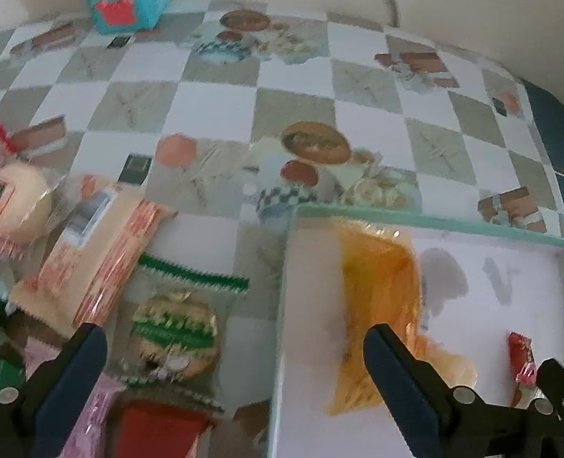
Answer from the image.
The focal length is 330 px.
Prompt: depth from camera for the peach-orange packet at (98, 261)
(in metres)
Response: About 0.153 m

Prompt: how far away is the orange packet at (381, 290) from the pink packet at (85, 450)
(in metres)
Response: About 0.175 m

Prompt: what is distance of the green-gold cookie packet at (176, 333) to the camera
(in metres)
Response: About 0.159 m

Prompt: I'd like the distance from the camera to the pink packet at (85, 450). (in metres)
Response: About 0.116 m

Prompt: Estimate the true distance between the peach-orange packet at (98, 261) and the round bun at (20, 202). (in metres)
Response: About 0.071 m

